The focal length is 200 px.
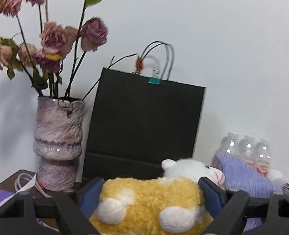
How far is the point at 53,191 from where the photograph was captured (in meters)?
0.477

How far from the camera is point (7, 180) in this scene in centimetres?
46.1

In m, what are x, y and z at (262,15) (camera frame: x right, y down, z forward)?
(0.414, -0.374, 0.573)

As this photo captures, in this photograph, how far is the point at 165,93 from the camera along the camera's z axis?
18.97 inches

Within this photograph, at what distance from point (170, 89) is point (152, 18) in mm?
251

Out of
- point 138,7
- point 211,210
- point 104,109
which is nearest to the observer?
point 211,210

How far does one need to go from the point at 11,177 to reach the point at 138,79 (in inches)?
18.08

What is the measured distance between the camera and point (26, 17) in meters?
0.540

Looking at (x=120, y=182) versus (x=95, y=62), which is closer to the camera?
(x=120, y=182)

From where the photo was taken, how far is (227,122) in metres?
0.598

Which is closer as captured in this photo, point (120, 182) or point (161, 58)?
point (120, 182)

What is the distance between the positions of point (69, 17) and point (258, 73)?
2.080 ft

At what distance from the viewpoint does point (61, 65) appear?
1.326ft

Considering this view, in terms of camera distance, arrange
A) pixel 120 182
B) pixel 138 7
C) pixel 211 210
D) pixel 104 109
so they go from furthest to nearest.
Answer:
pixel 138 7, pixel 104 109, pixel 120 182, pixel 211 210

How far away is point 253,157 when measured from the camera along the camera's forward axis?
56.5cm

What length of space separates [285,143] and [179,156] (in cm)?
45.5

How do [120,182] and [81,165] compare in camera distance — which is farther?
[81,165]

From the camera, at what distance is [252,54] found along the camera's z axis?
583 mm

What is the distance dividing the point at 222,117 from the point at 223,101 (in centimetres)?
5.0

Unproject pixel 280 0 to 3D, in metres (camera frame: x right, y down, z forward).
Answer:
(0.526, -0.476, 0.569)

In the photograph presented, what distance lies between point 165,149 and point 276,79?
1.564 ft

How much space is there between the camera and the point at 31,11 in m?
0.540

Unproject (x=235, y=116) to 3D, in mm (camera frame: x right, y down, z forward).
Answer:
(288, -6, 597)
